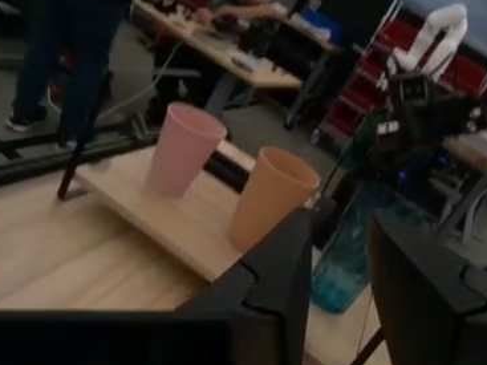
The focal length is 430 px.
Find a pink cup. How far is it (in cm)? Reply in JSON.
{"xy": [191, 134], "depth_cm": 53.4}
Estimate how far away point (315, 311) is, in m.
0.529
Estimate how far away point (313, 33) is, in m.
4.512
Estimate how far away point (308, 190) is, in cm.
51.9
